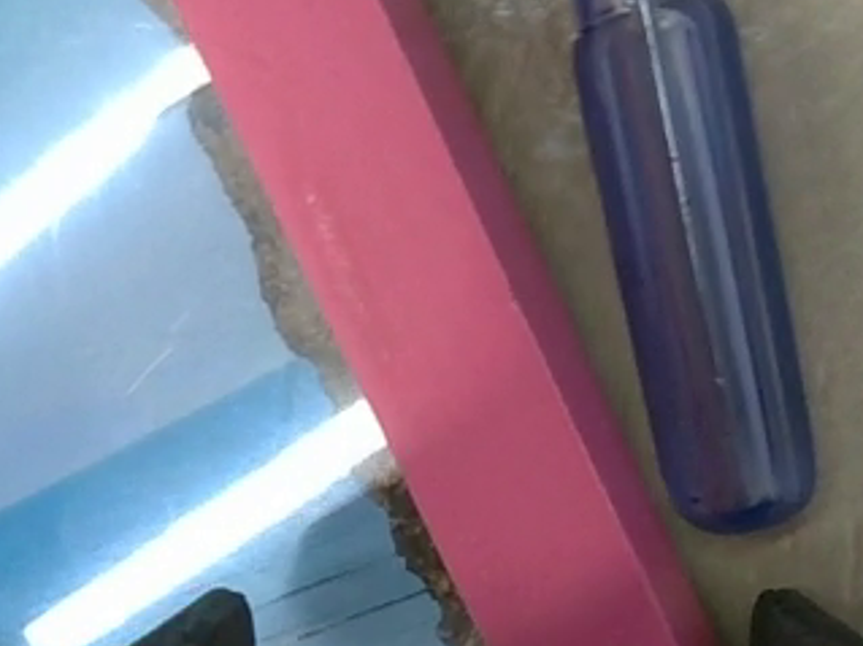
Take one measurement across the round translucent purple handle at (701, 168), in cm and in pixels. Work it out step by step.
Actual size ≈ 1.8 cm
Endpoints: (598, 188), (760, 157)
Size in pixels = √((760 - 598)² + (188 - 157)²) = 165 px
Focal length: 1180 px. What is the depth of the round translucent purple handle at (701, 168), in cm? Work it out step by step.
Distance from the camera = focal length · actual size / size in pixels = 1180 · 1.8 / 165 = 12.9 cm
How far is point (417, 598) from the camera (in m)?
0.164
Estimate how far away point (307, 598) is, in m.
0.167
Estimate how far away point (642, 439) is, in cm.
15.0
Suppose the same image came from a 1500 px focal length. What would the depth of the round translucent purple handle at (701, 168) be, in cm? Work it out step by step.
Distance from the camera = focal length · actual size / size in pixels = 1500 · 1.8 / 165 = 16.4 cm
